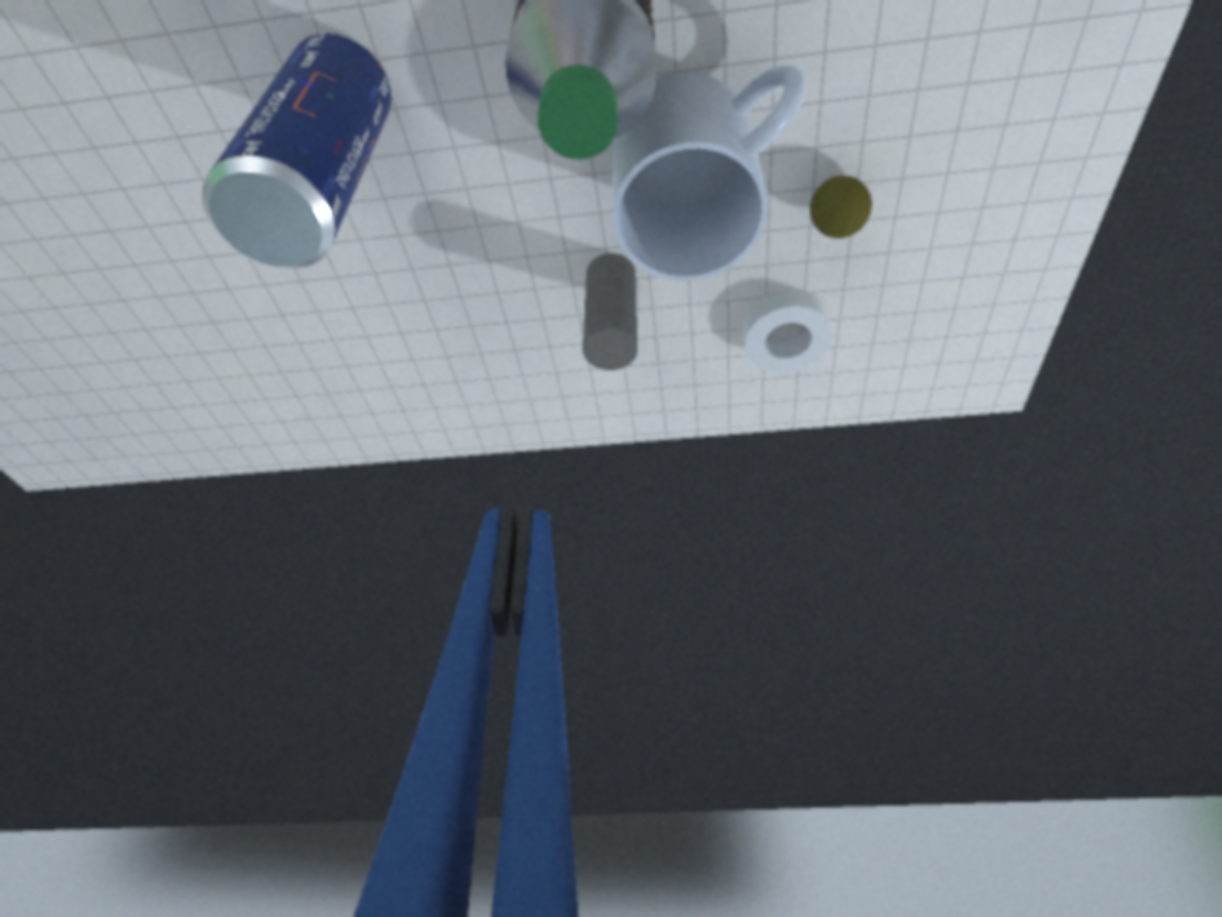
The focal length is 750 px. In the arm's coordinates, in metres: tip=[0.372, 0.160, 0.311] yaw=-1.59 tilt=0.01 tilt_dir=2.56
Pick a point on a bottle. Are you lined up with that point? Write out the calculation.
Bottle: at (581, 69)
Going straight down, the gripper lands at: (571, 33)
Gap right in the image ≈ 0.004 m
Gap up in the image ≈ -0.006 m
Image right, in the arm's axes = (cos(yaw), sin(yaw)) = (cos(-1.59), sin(-1.59)) = (-0.019, -1.000)
Image up, in the arm's axes = (-sin(yaw), cos(yaw)) = (1.000, -0.019)
Move = gap right × image right + gap up × image up = 0.004 × (-0.019, -1.000) + (-0.006) × (1.000, -0.019) = (-0.006, -0.004) m
New position = tip + move = (0.372, 0.160) + (-0.006, -0.004) = (0.366, 0.156) m
Distance to move = √((-0.006)² + (-0.004)²) = 0.007 m
Lined up (within 0.02 m)? 0.007 < 0.02, so yes
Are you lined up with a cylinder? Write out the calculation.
Cylinder: at (610, 312)
Going straight down, the gripper lands at: (571, 33)
Gap right in the image ≈ 0.017 m
Gap up in the image ≈ -0.171 m
Image right, in the arm's axes = (cos(yaw), sin(yaw)) = (cos(-1.59), sin(-1.59)) = (-0.019, -1.000)
Image up, in the arm's axes = (-sin(yaw), cos(yaw)) = (1.000, -0.019)
Move = gap right × image right + gap up × image up = 0.017 × (-0.019, -1.000) + (-0.171) × (1.000, -0.019) = (-0.171, -0.014) m
New position = tip + move = (0.372, 0.160) + (-0.171, -0.014) = (0.201, 0.146) m
Distance to move = √((-0.171)² + (-0.014)²) = 0.172 m
Lined up (within 0.02 m)? 0.172 ≥ 0.02, so no
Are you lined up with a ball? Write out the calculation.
Ball: at (841, 207)
Going straight down, the gripper lands at: (571, 33)
Gap right in the image ≈ 0.146 m
Gap up in the image ≈ -0.116 m
Image right, in the arm's axes = (cos(yaw), sin(yaw)) = (cos(-1.59), sin(-1.59)) = (-0.019, -1.000)
Image up, in the arm's axes = (-sin(yaw), cos(yaw)) = (1.000, -0.019)
Move = gap right × image right + gap up × image up = 0.146 × (-0.019, -1.000) + (-0.116) × (1.000, -0.019) = (-0.119, -0.144) m
New position = tip + move = (0.372, 0.160) + (-0.119, -0.144) = (0.253, 0.016) m
Distance to move = √((-0.119)² + (-0.144)²) = 0.187 m
Lined up (within 0.02 m)? 0.187 ≥ 0.02, so no
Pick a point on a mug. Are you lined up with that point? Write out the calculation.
Mug: at (697, 190)
Going straight down, the gripper lands at: (571, 33)
Gap right in the image ≈ 0.068 m
Gap up in the image ≈ -0.124 m
Image right, in the arm's axes = (cos(yaw), sin(yaw)) = (cos(-1.59), sin(-1.59)) = (-0.019, -1.000)
Image up, in the arm's axes = (-sin(yaw), cos(yaw)) = (1.000, -0.019)
Move = gap right × image right + gap up × image up = 0.068 × (-0.019, -1.000) + (-0.124) × (1.000, -0.019) = (-0.125, -0.066) m
New position = tip + move = (0.372, 0.160) + (-0.125, -0.066) = (0.247, 0.094) m
Distance to move = √((-0.125)² + (-0.066)²) = 0.141 m
Lined up (within 0.02 m)? 0.141 ≥ 0.02, so no
